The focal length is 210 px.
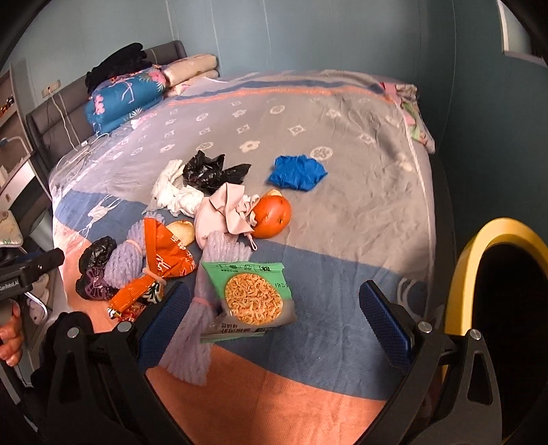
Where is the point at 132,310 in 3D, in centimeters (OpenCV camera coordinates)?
(-13.9, 8.7, 15.6)

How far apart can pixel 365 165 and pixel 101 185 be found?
0.67 meters

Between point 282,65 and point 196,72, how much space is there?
30.09 inches

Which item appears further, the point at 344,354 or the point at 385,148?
the point at 385,148

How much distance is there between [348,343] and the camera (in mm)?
154

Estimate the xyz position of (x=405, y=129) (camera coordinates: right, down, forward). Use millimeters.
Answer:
(307, -219, 395)

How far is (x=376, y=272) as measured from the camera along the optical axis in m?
0.19

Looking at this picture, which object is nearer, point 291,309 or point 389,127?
point 291,309

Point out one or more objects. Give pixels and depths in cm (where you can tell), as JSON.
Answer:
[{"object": "orange peel", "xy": [272, 217], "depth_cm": 23.3}, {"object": "yellow-rimmed bin", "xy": [497, 274]}, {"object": "green noodle packet", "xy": [253, 298], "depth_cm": 15.5}]

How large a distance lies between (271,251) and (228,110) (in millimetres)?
589

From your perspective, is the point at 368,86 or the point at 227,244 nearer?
the point at 227,244

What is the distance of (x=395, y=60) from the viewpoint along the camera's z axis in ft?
3.15

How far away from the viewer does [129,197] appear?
1.235 feet

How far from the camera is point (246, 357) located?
0.16m

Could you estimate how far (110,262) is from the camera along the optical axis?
0.627 feet

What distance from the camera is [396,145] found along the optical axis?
33.8 centimetres

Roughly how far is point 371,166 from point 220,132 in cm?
39.8

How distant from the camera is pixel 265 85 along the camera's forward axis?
29.21 inches
